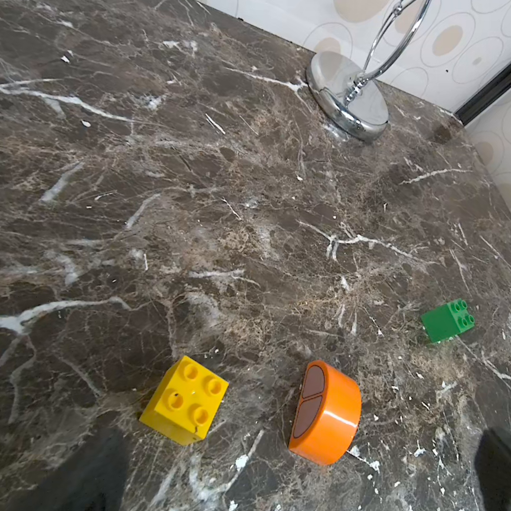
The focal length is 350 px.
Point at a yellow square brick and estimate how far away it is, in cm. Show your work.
Location: (184, 400)
Opposite edges: (158, 385), (213, 418)
Size in pixels = √((213 − 158)² + (418 − 385)²) = 64 px
Real size ≈ 3.5 cm
Depth = focal length × real size ÷ size in pixels = 350 × 3.5 ÷ 64 = 19.1 cm
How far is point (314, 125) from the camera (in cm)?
45.9
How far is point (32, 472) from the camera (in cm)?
17.7
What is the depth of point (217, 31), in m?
0.433
